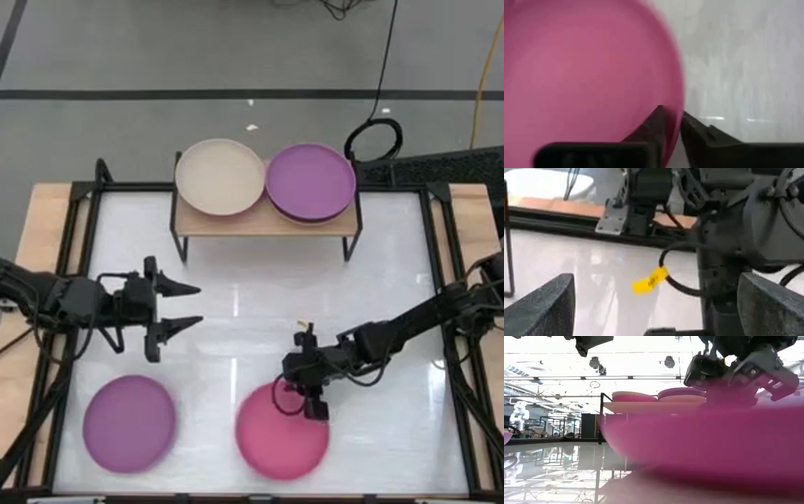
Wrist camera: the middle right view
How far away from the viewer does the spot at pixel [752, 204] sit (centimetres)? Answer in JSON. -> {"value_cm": 28.9}
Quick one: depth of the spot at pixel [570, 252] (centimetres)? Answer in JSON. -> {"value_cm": 64.1}
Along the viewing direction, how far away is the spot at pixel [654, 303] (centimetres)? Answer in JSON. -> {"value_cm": 53.9}
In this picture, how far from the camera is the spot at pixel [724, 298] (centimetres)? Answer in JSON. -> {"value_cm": 33.1}
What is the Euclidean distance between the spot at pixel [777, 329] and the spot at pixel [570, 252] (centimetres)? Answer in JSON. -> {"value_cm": 58.5}
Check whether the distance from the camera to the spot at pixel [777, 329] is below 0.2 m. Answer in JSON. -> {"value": true}
